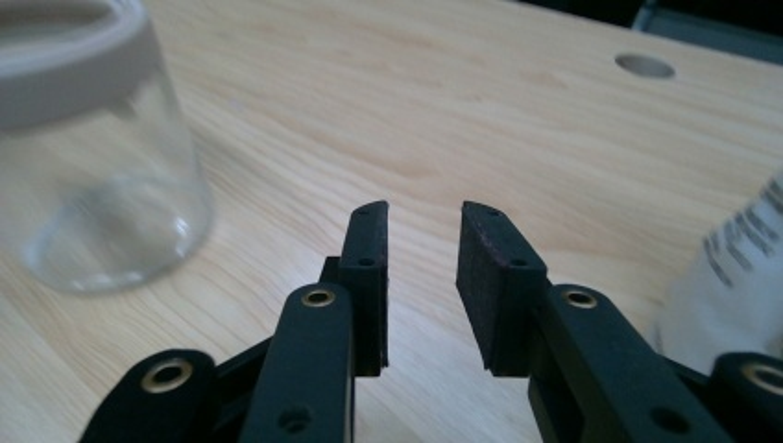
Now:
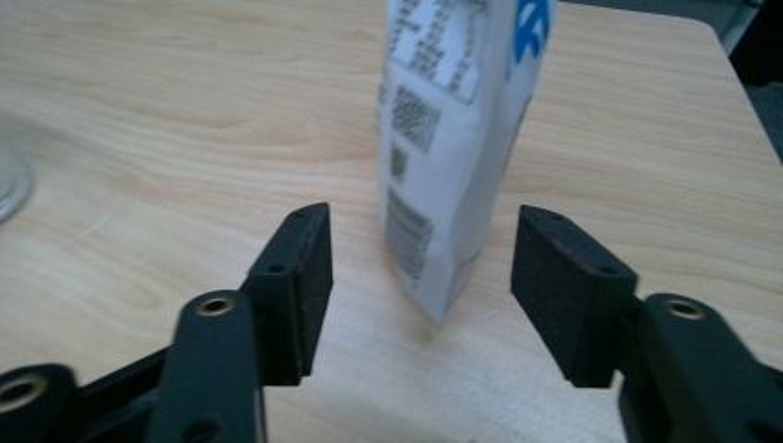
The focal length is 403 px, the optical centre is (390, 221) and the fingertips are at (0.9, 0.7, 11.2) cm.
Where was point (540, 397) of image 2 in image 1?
out of view
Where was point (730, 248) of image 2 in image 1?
out of view
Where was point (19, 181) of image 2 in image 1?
[197, 206]
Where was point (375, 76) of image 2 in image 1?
[575, 136]
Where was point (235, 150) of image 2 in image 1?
[429, 211]
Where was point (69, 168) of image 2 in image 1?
[248, 201]
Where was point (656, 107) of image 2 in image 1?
out of view
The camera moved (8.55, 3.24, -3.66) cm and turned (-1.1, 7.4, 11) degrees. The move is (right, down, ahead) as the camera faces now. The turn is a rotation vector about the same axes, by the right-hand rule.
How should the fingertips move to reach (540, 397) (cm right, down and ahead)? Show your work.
In image 1: out of view, so can't triangulate
Depth ≈ 14.3 cm
Right of the camera = (x − centre x) × depth / focal length = (540 − 390) × 14.3 / 403 = 5.3 cm
Down from the camera = (y − centre y) × depth / focal length = (397 − 221) × 14.3 / 403 = 6.2 cm
Offset = (right, down, depth) − fingertips = (5.3, 6.2, 14.3) − (0.9, 0.7, 11.2) = (4.4, 5.5, 3.1) cm
Would the fingertips close on that exact spot? no
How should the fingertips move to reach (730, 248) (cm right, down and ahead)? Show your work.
In image 1: out of view, so can't triangulate
Depth ≈ 19.4 cm
Right of the camera = (x − centre x) × depth / focal length = (730 − 390) × 19.4 / 403 = 16.4 cm
Down from the camera = (y − centre y) × depth / focal length = (248 − 221) × 19.4 / 403 = 1.3 cm
Offset = (right, down, depth) − fingertips = (16.4, 1.3, 19.4) − (0.9, 0.7, 11.2) = (15.5, 0.6, 8.2) cm
Would the fingertips close on that exact spot? no
